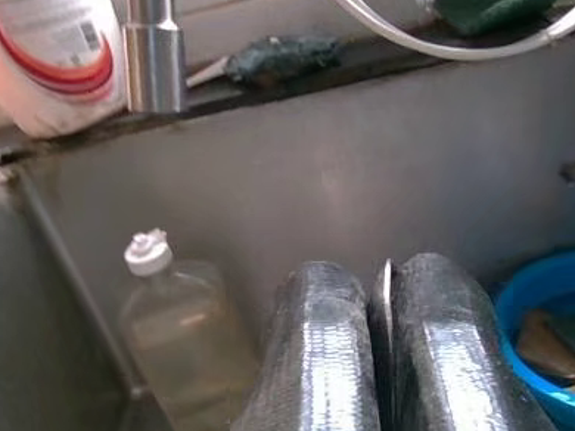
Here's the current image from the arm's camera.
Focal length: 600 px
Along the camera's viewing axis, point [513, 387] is 2.4 inches out.
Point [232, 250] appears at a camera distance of 16.9 inches.
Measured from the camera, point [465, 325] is 2.7 inches away.
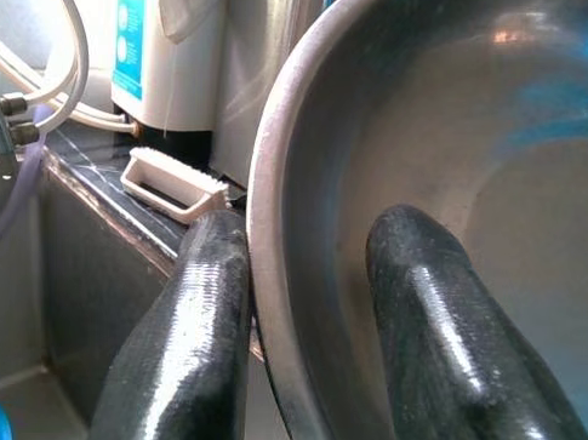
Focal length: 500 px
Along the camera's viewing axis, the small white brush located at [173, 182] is 12.0 inches out.
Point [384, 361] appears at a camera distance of 3.1 inches.
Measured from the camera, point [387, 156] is 5.1 inches away.
